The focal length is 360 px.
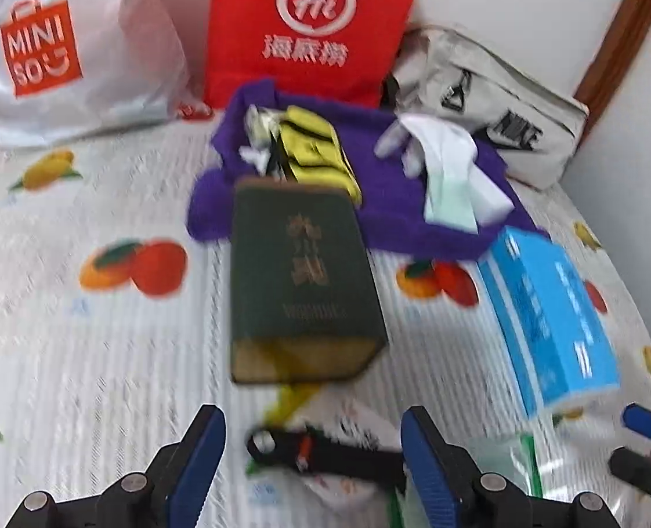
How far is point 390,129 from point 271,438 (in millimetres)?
309

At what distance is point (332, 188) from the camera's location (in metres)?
0.24

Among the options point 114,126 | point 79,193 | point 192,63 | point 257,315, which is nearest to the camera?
point 257,315

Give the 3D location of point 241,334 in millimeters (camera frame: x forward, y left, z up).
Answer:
(158, 39, -32)

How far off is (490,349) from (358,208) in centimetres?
15.8

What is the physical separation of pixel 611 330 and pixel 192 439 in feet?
1.58

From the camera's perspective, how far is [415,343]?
252 millimetres

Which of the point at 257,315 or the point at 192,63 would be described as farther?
the point at 192,63

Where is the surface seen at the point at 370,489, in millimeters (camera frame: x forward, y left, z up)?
(174, -27, -128)

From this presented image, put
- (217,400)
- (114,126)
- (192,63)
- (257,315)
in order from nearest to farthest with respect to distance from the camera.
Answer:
(257,315), (217,400), (114,126), (192,63)

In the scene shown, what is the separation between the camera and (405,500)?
0.565 feet

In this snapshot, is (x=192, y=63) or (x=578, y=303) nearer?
(x=578, y=303)

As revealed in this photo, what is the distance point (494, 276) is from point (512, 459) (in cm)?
16.2

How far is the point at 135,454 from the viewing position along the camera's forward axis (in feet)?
0.51

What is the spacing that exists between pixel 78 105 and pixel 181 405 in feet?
1.01

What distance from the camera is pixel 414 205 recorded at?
0.36m

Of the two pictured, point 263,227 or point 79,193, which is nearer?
point 263,227

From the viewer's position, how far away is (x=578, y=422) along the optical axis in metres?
0.24

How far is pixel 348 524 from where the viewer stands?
0.519 feet

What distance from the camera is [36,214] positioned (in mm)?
241

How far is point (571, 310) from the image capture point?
0.787 feet

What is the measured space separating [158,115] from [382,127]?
267mm

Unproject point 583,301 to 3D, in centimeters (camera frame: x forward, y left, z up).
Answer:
(25.2, -22.6, -2.2)
